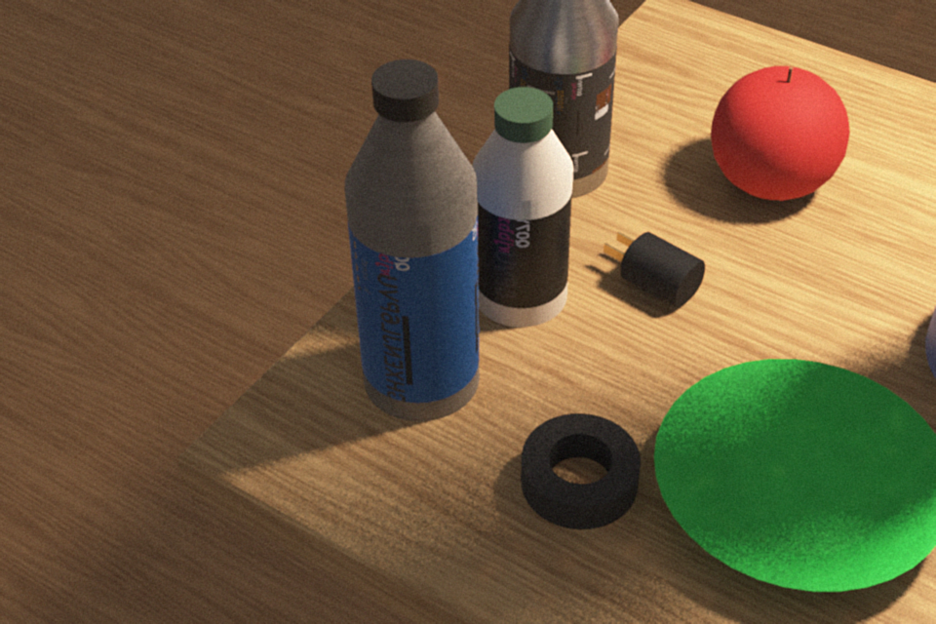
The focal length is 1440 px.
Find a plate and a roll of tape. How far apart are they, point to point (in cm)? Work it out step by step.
Plate: at (800, 474), depth ≈ 73.3 cm
Roll of tape: at (580, 497), depth ≈ 70.6 cm
Offset in the image plane ≈ 11.4 cm
Depth offset = 73.3 - 70.6 = 2.7 cm
Distance = √(offset in the image plane² + depth offset²) = √(11.4² + 2.7²) = 11.7 cm
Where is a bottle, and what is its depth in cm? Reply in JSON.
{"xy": [523, 213], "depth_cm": 75.4}
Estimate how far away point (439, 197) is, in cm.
66.7
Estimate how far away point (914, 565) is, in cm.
67.3
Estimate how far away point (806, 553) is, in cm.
69.9
